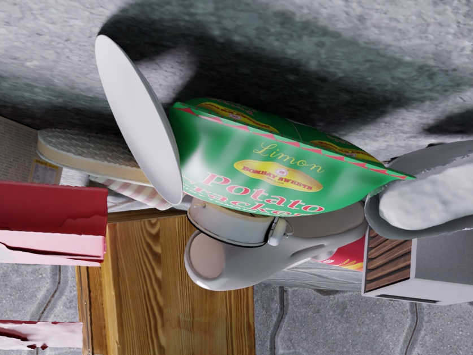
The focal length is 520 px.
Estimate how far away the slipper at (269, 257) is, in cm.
67.3
